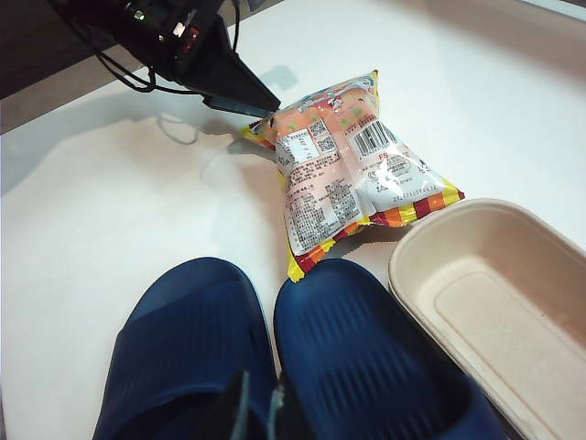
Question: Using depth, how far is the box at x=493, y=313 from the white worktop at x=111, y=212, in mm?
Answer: approximately 368mm

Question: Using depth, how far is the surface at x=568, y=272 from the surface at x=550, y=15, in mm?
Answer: approximately 401mm

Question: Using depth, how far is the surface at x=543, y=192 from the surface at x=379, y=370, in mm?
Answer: approximately 216mm

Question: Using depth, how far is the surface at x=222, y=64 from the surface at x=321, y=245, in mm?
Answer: approximately 172mm

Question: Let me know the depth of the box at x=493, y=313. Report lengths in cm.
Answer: approximately 29.3cm

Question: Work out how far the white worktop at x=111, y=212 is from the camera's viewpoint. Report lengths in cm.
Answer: approximately 43.5cm

